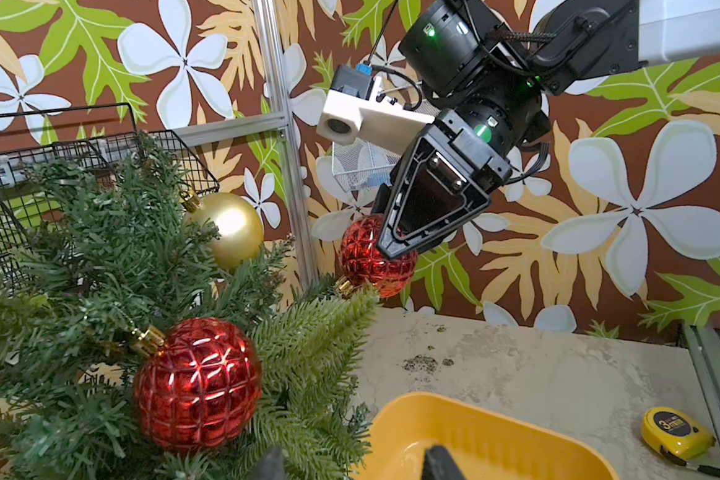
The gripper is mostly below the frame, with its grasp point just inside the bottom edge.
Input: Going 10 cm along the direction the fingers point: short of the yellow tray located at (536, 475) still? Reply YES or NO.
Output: YES.
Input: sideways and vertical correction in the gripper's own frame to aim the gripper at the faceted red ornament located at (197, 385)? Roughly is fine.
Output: Left 6 cm, then down 4 cm.
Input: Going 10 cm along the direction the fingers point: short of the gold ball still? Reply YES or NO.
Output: YES.
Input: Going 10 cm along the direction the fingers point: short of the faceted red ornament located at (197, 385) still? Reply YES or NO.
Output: NO.
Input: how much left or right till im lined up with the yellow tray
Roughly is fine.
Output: Right 20 cm.
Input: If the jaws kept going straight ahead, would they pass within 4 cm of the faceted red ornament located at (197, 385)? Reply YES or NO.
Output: NO.
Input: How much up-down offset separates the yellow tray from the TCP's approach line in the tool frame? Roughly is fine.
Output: Down 33 cm.
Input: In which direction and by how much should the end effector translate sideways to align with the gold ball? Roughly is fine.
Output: Left 9 cm.
